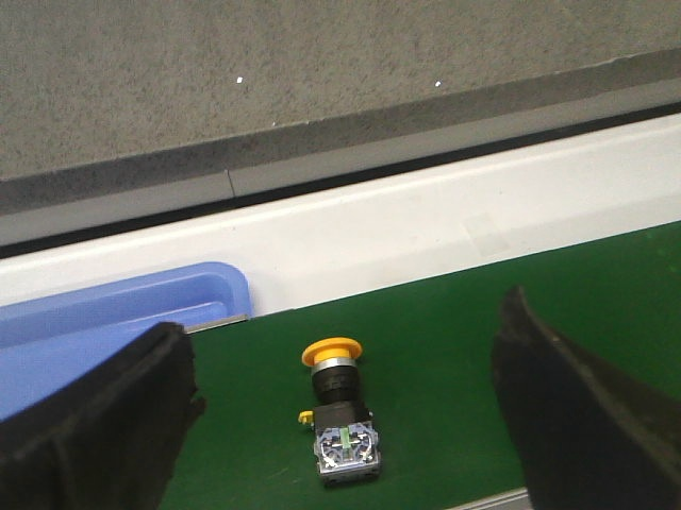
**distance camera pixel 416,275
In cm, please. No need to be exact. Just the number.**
47

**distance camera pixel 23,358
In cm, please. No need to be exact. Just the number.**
43

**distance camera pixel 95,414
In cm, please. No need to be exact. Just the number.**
7

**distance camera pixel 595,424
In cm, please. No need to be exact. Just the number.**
8

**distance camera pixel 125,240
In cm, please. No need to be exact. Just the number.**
51

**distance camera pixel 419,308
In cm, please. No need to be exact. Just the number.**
37

